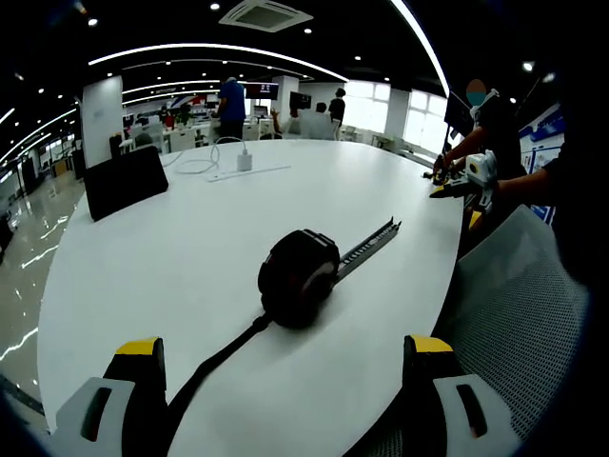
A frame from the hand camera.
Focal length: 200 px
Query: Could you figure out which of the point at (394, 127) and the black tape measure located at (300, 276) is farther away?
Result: the point at (394, 127)
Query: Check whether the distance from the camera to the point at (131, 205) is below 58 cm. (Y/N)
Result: Y
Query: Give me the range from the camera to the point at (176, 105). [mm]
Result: 4475 mm
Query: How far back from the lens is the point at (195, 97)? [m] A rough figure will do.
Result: 4.62 m
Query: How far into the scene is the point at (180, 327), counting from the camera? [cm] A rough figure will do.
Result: 18 cm
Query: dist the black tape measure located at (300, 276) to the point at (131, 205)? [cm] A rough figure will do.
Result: 47 cm
